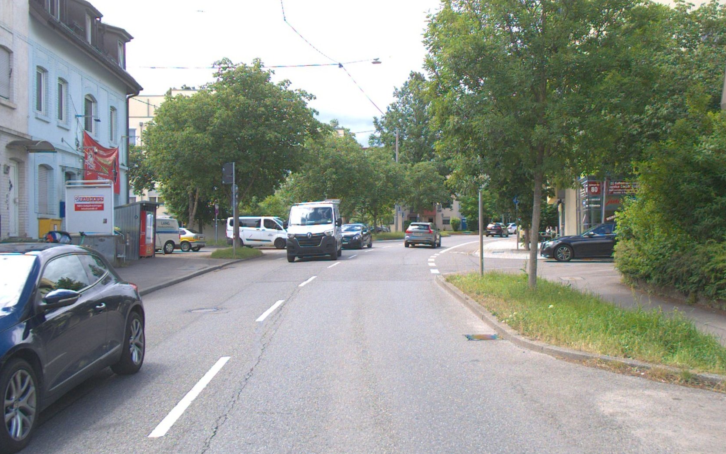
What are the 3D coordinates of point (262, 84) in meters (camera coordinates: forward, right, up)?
(36.08, -5.15, 6.99)

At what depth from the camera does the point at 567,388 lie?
6489 mm

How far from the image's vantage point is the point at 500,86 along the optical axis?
13.0m

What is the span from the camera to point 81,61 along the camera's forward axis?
86.2 feet

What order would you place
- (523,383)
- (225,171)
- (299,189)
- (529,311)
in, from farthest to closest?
(299,189) > (225,171) > (529,311) > (523,383)

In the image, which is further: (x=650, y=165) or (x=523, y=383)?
(x=650, y=165)

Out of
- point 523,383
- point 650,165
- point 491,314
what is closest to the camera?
point 523,383

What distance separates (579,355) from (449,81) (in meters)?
5.65

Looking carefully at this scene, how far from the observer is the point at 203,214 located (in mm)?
58441

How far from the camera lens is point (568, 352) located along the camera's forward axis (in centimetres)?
802

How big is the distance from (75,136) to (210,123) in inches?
313

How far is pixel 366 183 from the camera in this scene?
59.3 meters

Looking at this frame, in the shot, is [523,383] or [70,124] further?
[70,124]

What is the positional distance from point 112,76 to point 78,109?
4.37 meters

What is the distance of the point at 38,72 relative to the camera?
22.6 meters

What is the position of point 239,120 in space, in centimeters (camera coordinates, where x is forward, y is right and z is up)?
(3471, -614, 503)

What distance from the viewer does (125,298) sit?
7.21 meters

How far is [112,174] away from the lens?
25.8m

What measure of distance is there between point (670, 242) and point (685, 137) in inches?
76.6

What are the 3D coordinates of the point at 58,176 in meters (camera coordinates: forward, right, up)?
(24.21, -10.48, 1.65)

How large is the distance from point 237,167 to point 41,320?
93.3 feet

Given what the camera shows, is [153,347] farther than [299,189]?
No

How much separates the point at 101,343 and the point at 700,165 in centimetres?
999
